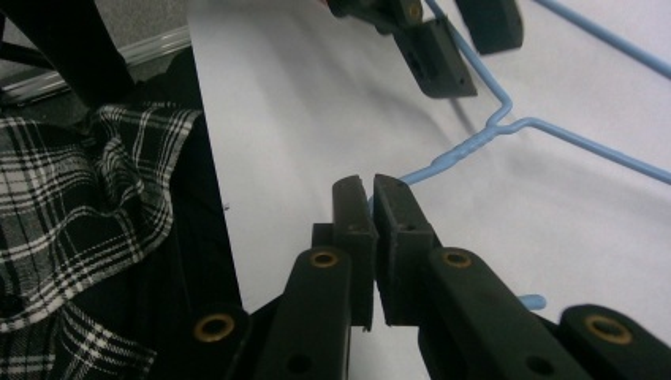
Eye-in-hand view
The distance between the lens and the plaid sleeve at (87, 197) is 20cm.
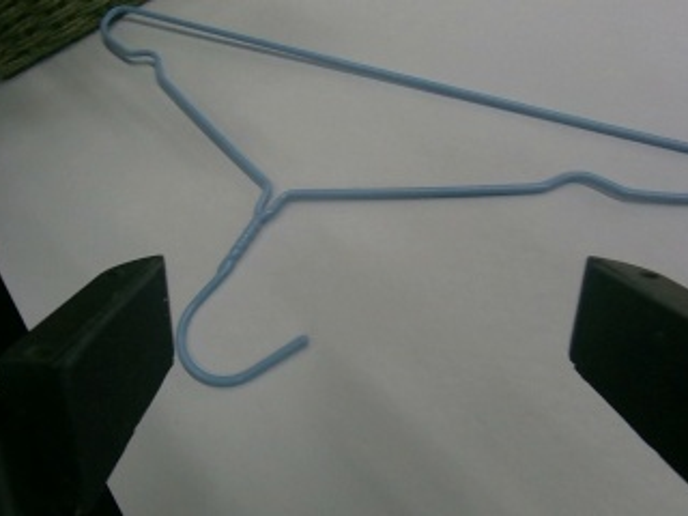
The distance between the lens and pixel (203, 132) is 28cm.
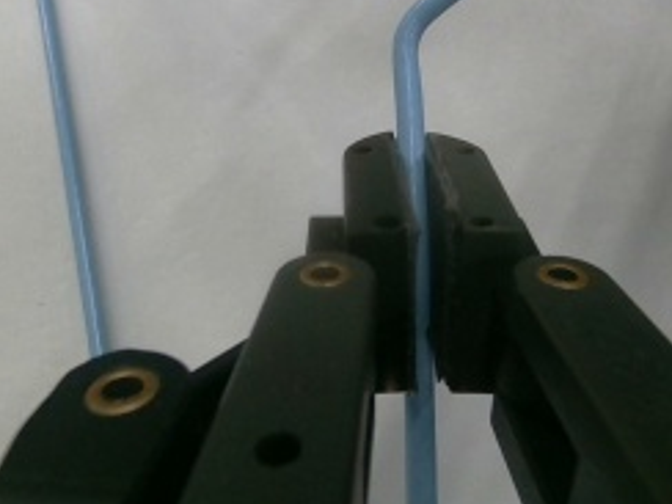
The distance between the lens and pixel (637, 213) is 19cm.
